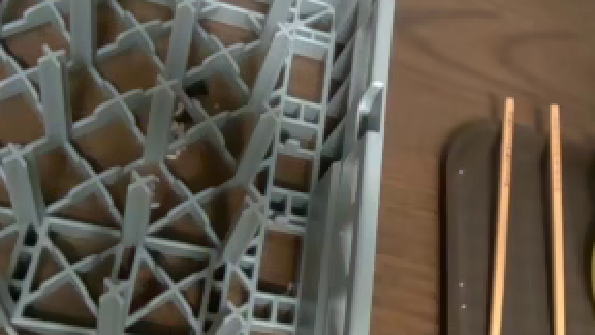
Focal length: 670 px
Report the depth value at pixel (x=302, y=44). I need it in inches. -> about 18.4 inches
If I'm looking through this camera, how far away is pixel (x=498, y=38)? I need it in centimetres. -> about 54.8 centimetres
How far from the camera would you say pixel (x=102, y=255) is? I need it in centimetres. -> about 37.1 centimetres
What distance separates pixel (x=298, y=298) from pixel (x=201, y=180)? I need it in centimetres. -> about 9.2 centimetres
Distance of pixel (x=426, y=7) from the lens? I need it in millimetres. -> about 541 millimetres
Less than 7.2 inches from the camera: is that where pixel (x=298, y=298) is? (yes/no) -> no
